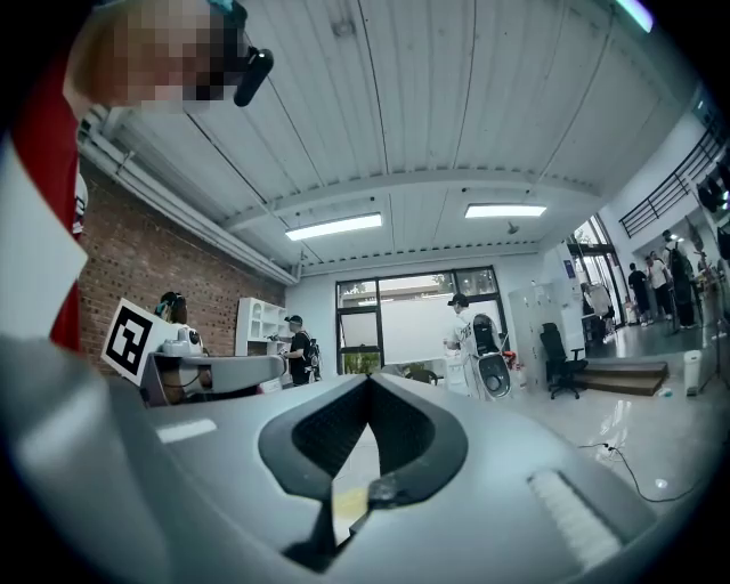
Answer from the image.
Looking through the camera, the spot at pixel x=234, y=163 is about 125 centimetres away.
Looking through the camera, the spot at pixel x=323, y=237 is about 275 centimetres away.
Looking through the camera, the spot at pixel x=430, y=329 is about 329 centimetres away.
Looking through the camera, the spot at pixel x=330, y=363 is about 332 centimetres away.
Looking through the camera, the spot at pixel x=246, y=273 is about 264 centimetres away.
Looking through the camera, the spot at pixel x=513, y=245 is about 296 centimetres away.
